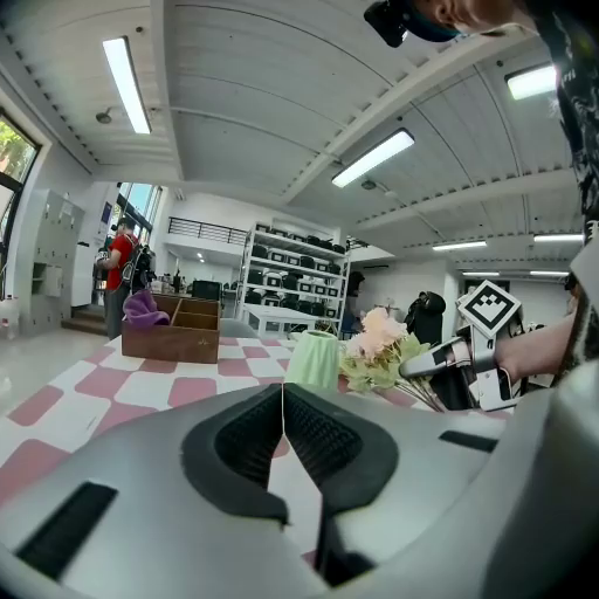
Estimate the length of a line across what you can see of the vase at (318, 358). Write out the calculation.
Actual size ≈ 4.7 cm
Endpoints: (291, 356), (338, 361)
Size in the image = √((338 − 291)² + (361 − 356)²) = 47 px
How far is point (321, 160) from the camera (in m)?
1.950
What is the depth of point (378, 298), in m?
5.618
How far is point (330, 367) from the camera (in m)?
0.161
